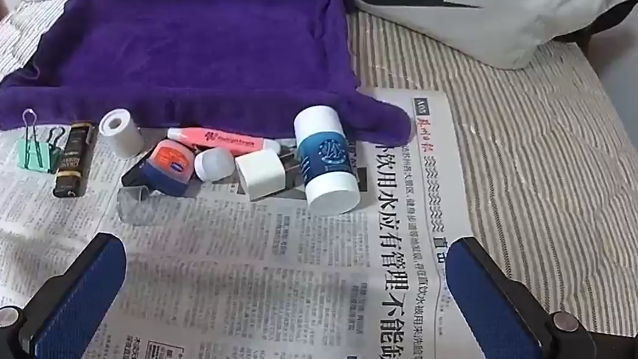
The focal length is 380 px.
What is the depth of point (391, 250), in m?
0.238
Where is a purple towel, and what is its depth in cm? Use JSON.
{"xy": [226, 54], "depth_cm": 37.9}
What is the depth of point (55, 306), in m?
0.067
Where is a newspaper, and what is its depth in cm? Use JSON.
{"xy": [273, 355], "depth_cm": 19.3}
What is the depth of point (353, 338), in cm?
20.0
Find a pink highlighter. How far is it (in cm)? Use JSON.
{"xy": [195, 136], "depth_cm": 28.6}
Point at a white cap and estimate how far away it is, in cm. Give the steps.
Position in the image: (212, 165)
Edges: (194, 170), (235, 159)
Apparent size = sqrt((235 - 194)^2 + (170 - 159)^2) = 42 px
Actual size ≈ 3.0 cm
Depth = focal length * actual size / apparent size = 380 * 3.0 / 42 = 27.1 cm
